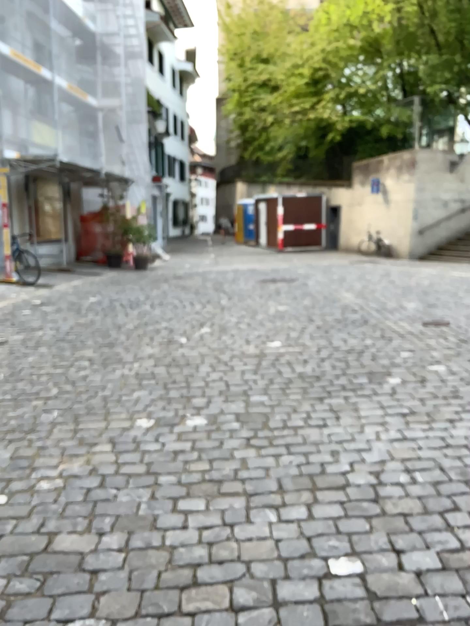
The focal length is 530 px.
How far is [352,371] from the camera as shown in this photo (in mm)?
4320

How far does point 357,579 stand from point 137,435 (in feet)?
5.65

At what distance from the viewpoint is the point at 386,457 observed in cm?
286

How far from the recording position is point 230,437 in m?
3.20

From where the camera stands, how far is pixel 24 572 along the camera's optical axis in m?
2.09

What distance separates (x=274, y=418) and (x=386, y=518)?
4.10ft

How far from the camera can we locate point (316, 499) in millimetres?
2484

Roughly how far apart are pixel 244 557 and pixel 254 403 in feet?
5.54

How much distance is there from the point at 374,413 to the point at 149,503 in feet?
5.40

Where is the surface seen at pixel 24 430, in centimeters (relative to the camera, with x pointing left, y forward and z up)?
(139, 345, -78)

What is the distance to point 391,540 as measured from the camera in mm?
2158

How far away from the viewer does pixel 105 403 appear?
152 inches

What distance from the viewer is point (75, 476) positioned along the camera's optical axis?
9.20 feet

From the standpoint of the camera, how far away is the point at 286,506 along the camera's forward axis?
2.44 meters

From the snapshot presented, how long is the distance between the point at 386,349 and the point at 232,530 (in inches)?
118

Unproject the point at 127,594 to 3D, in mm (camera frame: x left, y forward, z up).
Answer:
(397, 1925, -1036)

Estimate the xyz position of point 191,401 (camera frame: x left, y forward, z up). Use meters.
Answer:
(0.33, 3.84, -0.66)
